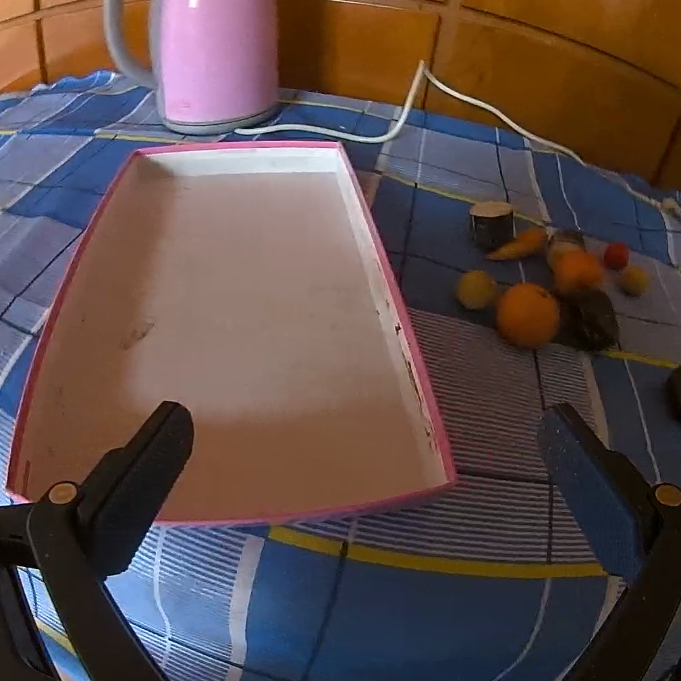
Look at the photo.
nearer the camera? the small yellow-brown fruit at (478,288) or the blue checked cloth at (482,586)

the blue checked cloth

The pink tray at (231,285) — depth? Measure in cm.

~24.6 cm

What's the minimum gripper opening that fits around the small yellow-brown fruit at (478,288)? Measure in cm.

~2.6 cm

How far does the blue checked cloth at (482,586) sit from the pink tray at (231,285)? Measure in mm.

~214 mm

